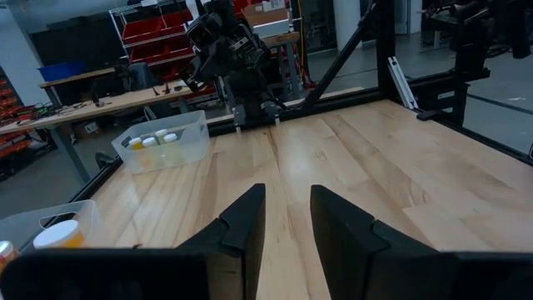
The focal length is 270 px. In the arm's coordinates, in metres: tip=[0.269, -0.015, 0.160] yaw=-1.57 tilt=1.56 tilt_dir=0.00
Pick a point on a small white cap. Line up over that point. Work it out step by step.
Small white cap: at (60, 232)
Going straight down, the gripper lands: below the picture
Error right in the picture ≈ -0.275 m
Error up in the picture ≈ 0.159 m
Picture right, in the arm's axes = (cos(yaw), sin(yaw)) = (cos(-1.57), sin(-1.57)) = (0.001, -1.000)
Picture up, in the arm's axes = (-sin(yaw), cos(yaw)) = (1.000, 0.001)
Move = error right * picture right + error up * picture up = -0.275 * (0.001, -1.000) + 0.159 * (1.000, 0.001) = (0.159, 0.275) m
Target = tip + move = (0.269, -0.015) + (0.159, 0.275) = (0.428, 0.260) m
Distance to move = sqrt(0.159^2 + 0.275^2) = 0.318 m
Lined up to begin with (within 0.02 m)? 0.318 >= 0.02, so no
